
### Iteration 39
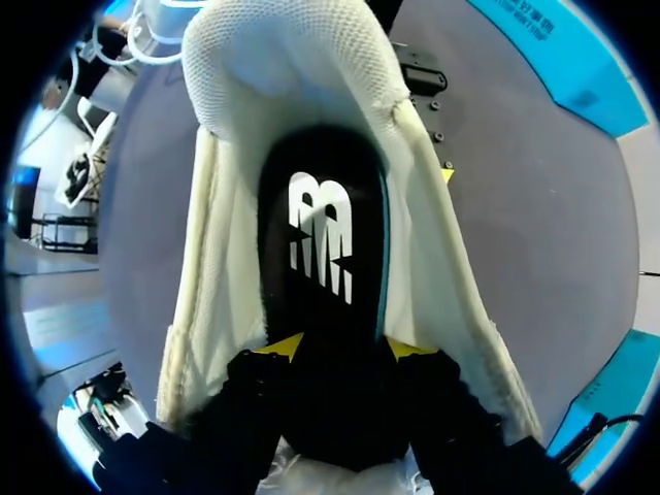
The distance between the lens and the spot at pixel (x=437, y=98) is 13 centimeters.
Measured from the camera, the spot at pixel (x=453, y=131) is 13 centimeters away.

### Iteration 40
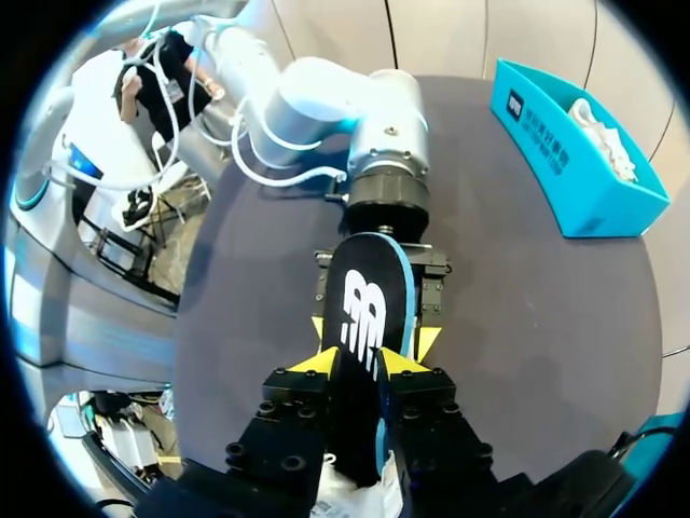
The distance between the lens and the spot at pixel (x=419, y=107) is 24 centimeters.
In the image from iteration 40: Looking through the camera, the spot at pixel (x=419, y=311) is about 21 centimeters away.

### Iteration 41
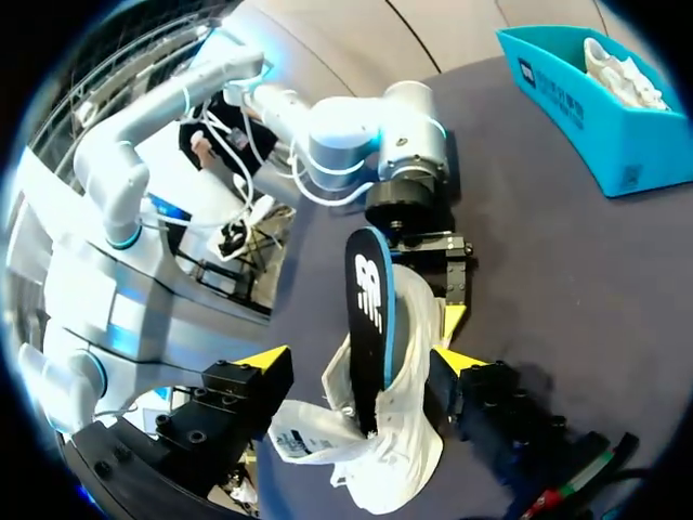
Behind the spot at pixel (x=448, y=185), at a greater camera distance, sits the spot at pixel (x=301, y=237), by 20 centimeters.
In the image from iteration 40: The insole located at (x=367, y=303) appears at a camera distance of 12 centimeters.

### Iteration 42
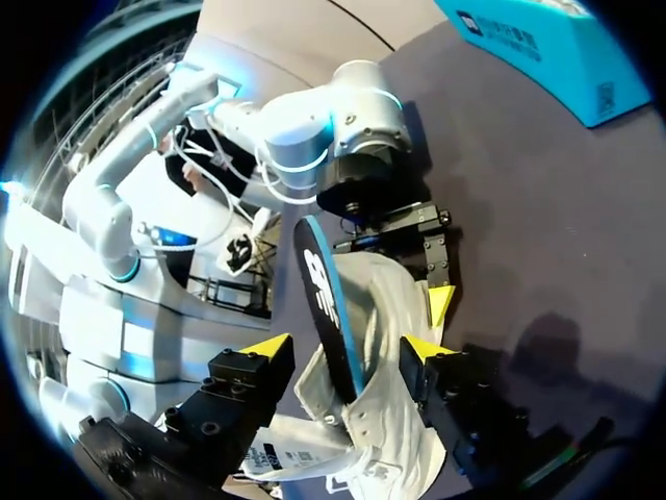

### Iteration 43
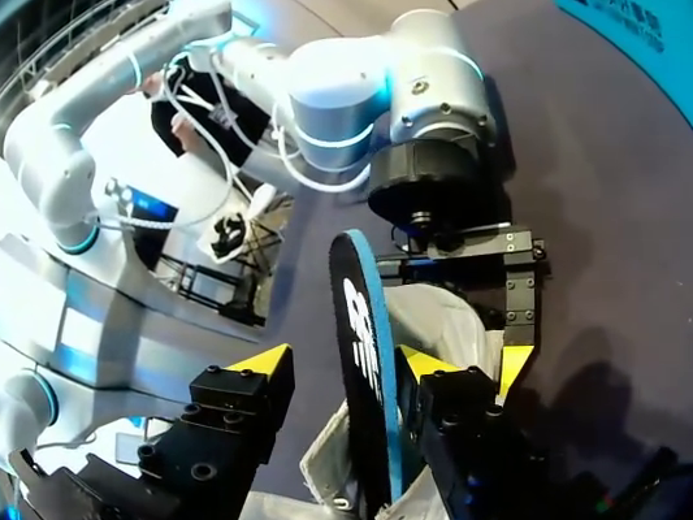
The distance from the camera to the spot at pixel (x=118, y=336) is 42 centimeters.

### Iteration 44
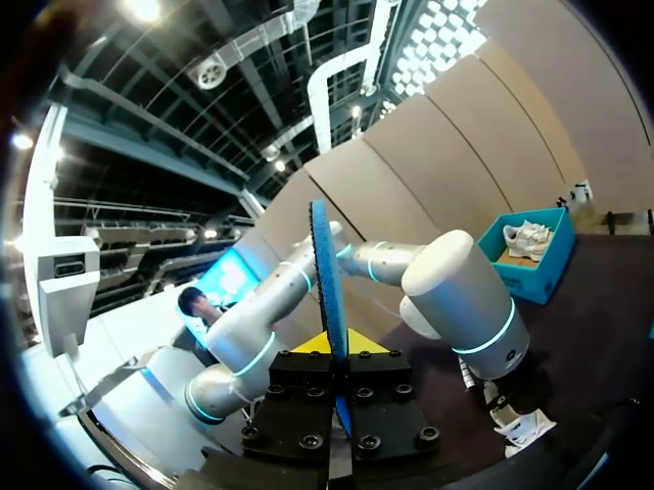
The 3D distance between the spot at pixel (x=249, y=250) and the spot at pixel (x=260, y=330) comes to 187 centimeters.
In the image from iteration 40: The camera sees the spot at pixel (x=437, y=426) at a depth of 6 centimeters.
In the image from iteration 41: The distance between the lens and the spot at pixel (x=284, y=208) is 247 centimeters.
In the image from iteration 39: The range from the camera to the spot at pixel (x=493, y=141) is 13 centimeters.
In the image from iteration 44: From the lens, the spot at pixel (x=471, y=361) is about 19 centimeters away.
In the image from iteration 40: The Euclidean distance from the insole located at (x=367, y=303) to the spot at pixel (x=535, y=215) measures 31 centimeters.
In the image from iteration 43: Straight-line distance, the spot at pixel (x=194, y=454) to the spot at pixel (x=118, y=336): 60 centimeters.
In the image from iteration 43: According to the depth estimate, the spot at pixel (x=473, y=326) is 14 centimeters from the camera.
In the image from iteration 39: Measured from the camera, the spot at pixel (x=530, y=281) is 12 centimeters away.
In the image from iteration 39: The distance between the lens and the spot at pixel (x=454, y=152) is 13 centimeters.
